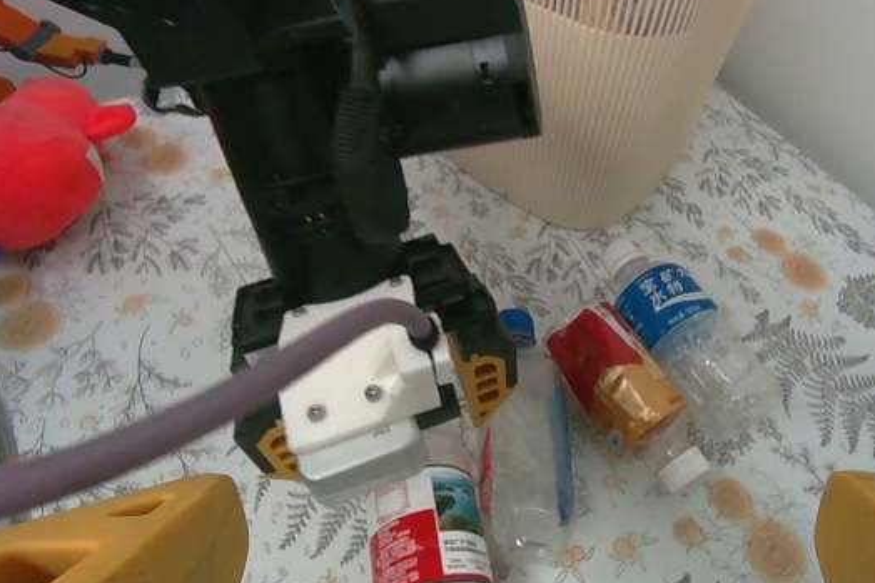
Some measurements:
Would turning the camera to the right make the blue-labelled bottle located at 732,391 drift toward the edge of the frame? No.
To get the blue-labelled bottle located at 732,391 more centred, should the arm rotate the camera a bit left? No.
